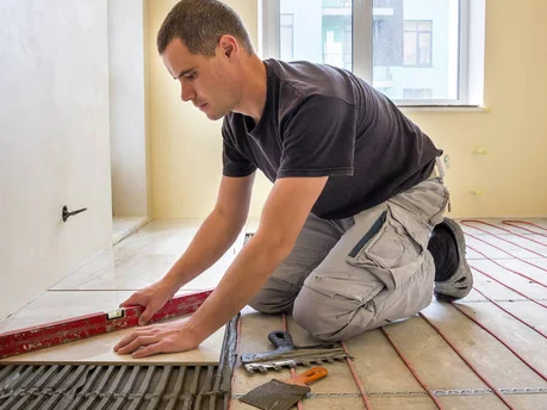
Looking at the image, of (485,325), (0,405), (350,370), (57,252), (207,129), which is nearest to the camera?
(0,405)

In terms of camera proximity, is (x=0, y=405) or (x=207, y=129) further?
(x=207, y=129)

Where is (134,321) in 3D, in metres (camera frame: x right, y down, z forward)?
(-0.40, 0.33, 1.57)

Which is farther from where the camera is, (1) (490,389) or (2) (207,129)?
(2) (207,129)

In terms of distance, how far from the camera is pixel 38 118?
1944 mm

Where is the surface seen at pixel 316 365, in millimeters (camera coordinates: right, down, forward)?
(106, 398, 1376)

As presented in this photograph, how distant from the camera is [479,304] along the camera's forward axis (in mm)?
1878

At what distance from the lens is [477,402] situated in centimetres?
116

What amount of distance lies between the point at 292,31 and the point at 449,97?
1.29m

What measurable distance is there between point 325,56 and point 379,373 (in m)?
3.17

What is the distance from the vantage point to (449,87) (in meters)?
4.19

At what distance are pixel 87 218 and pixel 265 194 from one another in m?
1.61

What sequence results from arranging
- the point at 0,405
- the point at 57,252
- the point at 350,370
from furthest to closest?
the point at 57,252, the point at 350,370, the point at 0,405

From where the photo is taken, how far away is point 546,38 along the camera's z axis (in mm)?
3878

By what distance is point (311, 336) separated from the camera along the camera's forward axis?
1573mm

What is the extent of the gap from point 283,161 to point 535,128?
129 inches

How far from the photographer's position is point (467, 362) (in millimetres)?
1373

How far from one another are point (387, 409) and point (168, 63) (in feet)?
2.92

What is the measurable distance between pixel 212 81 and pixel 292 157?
0.84 feet

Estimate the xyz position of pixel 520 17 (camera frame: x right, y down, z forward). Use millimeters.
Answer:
(1719, -1308, 3865)

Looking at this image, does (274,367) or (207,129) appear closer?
(274,367)

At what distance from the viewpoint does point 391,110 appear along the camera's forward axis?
1.63m

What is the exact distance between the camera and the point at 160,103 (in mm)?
3874
